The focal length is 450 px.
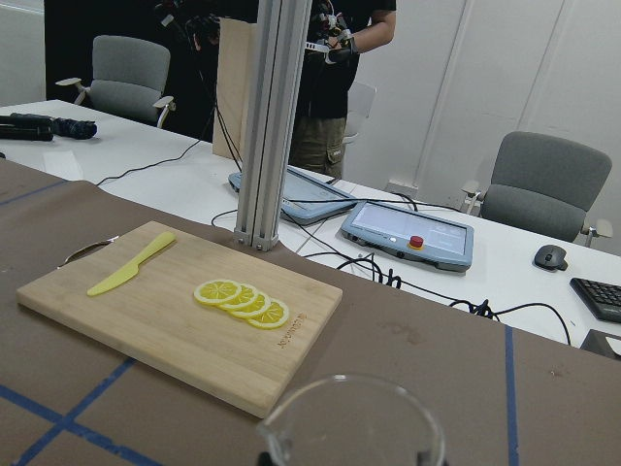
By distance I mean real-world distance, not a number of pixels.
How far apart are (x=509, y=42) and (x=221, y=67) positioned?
5.065 feet

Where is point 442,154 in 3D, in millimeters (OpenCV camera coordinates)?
(722, -422, 2468)

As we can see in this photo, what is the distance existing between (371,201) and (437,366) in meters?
0.681

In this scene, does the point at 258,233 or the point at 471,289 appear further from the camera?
the point at 471,289

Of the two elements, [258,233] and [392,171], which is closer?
[258,233]

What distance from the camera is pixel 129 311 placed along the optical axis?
1.699 ft

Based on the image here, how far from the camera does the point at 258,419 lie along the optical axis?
437 mm

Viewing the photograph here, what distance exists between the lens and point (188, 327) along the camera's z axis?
0.509 metres

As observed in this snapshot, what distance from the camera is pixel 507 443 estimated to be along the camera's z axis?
1.507 feet

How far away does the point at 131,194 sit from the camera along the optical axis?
1.068 metres

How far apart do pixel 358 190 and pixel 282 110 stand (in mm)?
726

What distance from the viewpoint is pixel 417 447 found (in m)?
0.432

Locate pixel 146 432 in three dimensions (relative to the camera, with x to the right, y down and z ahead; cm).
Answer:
(-14.9, 18.1, 40.4)

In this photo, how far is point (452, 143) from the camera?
2424 millimetres

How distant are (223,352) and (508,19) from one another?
2237 mm

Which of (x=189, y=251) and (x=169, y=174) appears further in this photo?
(x=169, y=174)

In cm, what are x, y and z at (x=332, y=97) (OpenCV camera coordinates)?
(7.5, -48.3, 161.9)

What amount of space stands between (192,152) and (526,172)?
4.729 ft

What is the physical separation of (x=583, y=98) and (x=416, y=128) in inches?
31.37

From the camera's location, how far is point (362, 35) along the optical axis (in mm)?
1523

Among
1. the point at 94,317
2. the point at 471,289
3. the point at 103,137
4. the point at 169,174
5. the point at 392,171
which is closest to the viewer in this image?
the point at 94,317

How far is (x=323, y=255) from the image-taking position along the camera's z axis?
951 mm

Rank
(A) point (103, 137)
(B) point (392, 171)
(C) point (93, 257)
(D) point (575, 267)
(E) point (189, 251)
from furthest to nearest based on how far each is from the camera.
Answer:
(B) point (392, 171), (A) point (103, 137), (D) point (575, 267), (E) point (189, 251), (C) point (93, 257)
